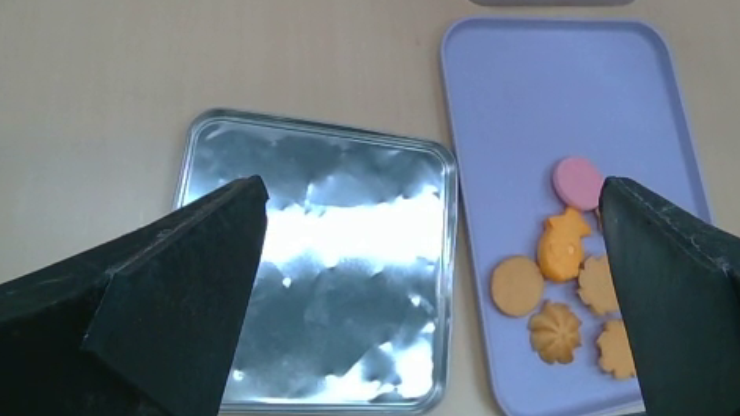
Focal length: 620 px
If the pink round were shoved to the left across the picture, would it head toward the middle or the edge? The middle.
Would you be wrong to say the pink round is in neither the centre nor the right of the picture? Yes.
